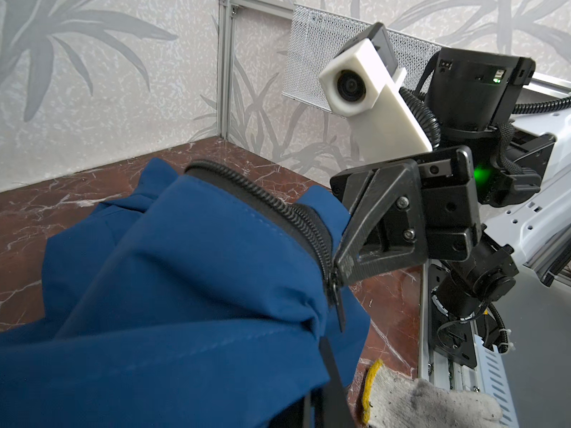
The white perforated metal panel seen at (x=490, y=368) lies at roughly 36.8 centimetres from the camera.
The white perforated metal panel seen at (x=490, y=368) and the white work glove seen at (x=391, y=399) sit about 19.5 centimetres from each other.
